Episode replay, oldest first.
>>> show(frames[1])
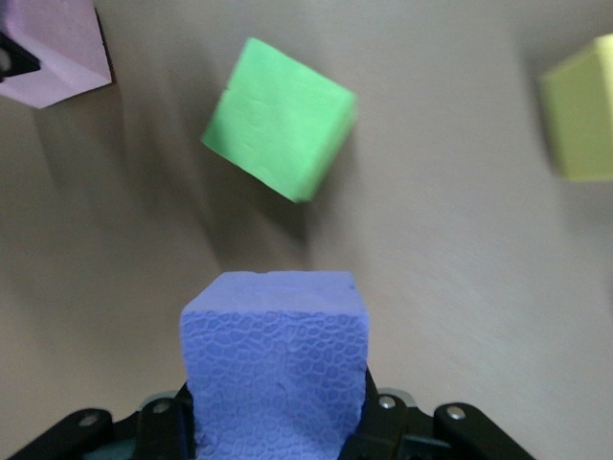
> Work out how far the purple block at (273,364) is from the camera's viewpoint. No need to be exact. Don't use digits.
eleven centimetres
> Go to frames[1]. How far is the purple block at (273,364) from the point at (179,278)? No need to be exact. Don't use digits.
eighteen centimetres
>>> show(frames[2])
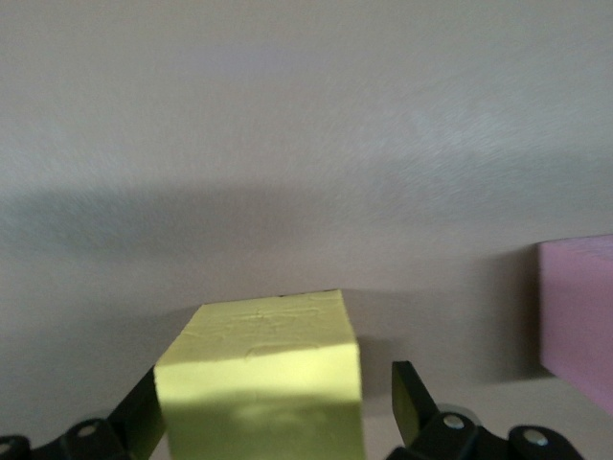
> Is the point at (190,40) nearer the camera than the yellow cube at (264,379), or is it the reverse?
the yellow cube at (264,379)
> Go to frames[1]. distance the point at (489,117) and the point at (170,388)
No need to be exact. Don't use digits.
twenty-nine centimetres
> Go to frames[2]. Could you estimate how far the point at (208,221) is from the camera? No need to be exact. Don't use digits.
seventeen centimetres
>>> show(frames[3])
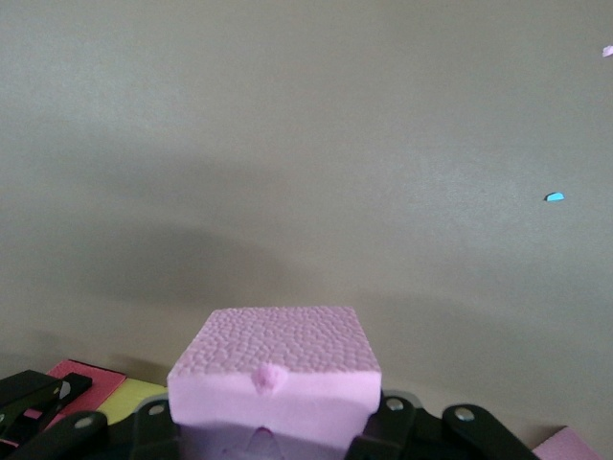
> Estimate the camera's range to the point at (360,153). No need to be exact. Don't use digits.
thirty-one centimetres
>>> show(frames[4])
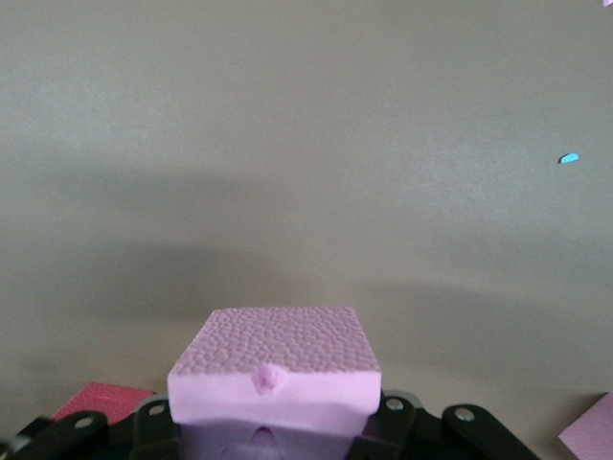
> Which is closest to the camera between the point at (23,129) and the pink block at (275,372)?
the pink block at (275,372)
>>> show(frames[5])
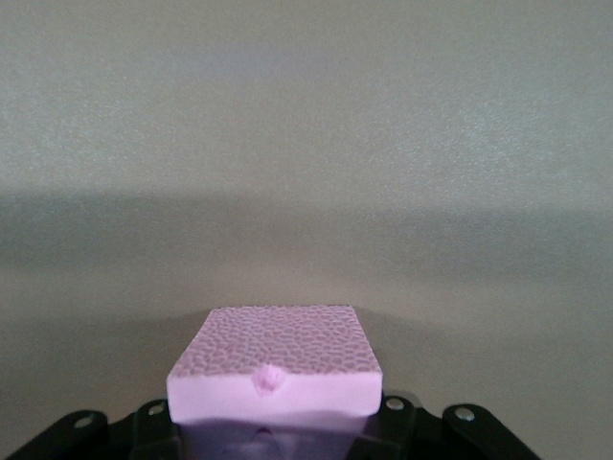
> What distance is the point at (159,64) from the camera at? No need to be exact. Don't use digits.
fourteen centimetres
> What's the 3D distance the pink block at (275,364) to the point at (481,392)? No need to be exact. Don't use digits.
eleven centimetres
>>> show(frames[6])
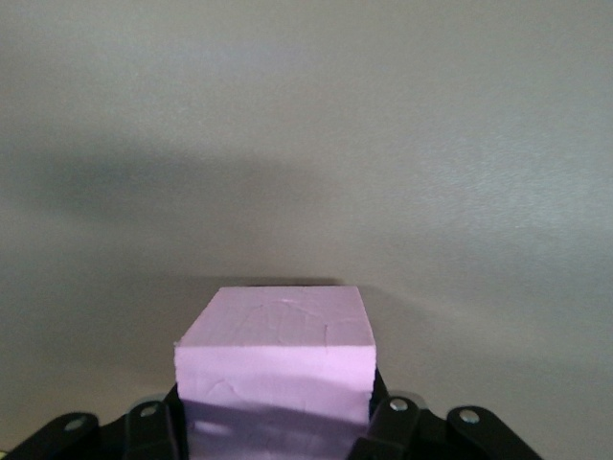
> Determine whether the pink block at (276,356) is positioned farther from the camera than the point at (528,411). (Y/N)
N
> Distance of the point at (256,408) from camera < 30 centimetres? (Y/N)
Y
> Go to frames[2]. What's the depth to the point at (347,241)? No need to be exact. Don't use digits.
seventeen centimetres
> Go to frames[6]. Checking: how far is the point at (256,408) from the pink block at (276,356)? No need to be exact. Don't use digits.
two centimetres
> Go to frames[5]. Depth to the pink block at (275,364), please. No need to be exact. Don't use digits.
eleven centimetres
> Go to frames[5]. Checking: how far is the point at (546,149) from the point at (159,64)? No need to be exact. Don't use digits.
sixteen centimetres
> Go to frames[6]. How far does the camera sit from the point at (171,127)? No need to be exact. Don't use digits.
eighteen centimetres
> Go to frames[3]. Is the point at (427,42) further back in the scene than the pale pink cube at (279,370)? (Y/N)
Y
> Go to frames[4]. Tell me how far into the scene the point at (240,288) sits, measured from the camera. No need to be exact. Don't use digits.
thirty-two centimetres
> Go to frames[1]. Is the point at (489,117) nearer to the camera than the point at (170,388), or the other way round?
the point at (489,117)
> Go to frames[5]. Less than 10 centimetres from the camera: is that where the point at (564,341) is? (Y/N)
N
